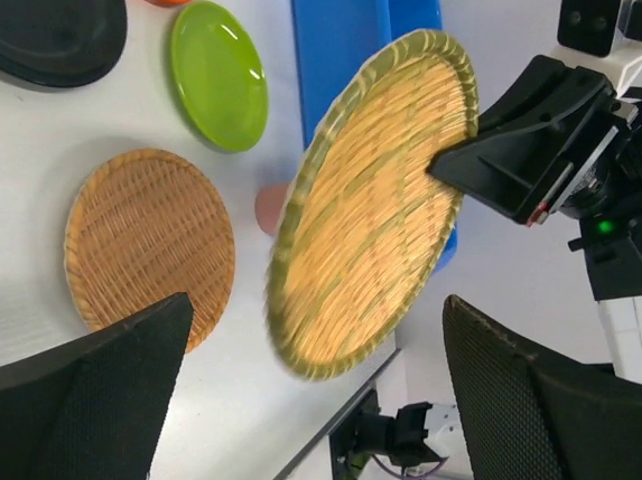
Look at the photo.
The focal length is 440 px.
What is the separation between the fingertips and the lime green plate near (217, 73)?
roughly 391 millimeters

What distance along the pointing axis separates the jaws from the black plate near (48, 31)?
roughly 225 millimeters

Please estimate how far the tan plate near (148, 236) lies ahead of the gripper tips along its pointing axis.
roughly 159 millimeters

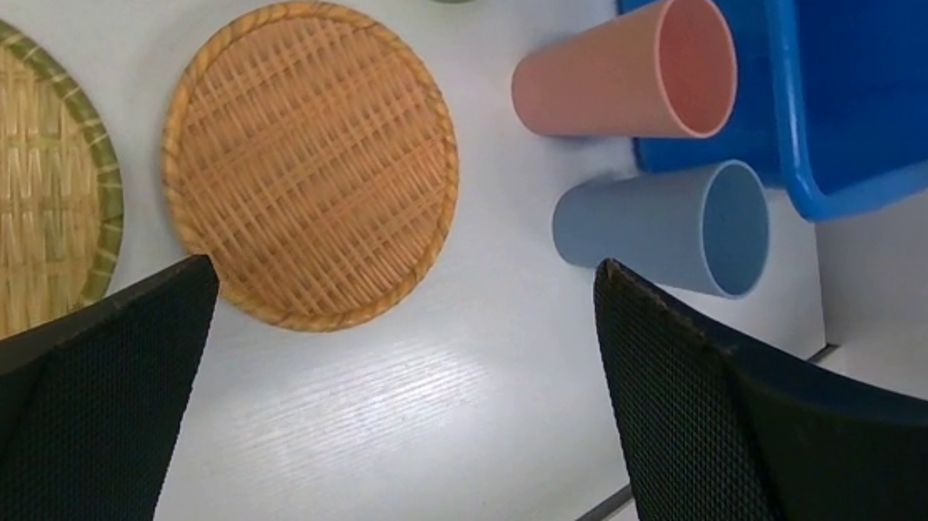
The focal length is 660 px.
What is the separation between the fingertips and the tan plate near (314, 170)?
roughly 221 millimeters

